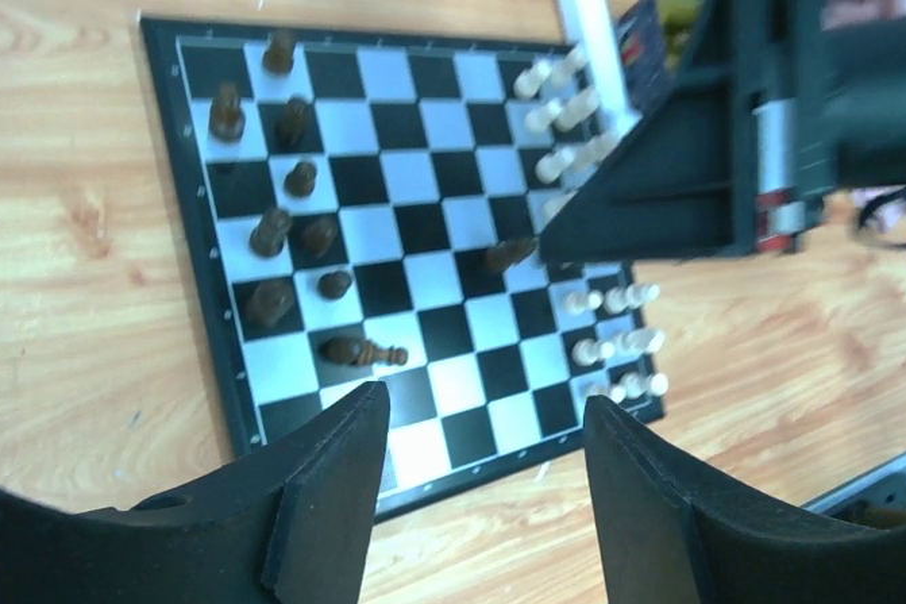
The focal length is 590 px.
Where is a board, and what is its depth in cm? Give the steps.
Pixel: (419, 145)
Edge pixels: (197, 282), (540, 207)
Apparent size = sqrt((540 - 197)**2 + (282 - 207)**2) = 351 px
Actual size ~ 21.4 cm
Depth = focal length * actual size / apparent size = 590 * 21.4 / 351 = 36.0 cm
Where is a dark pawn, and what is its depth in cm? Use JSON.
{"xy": [268, 237], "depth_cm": 27.9}
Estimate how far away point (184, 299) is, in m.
0.297
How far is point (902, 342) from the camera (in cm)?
61.6
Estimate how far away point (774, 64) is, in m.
0.185
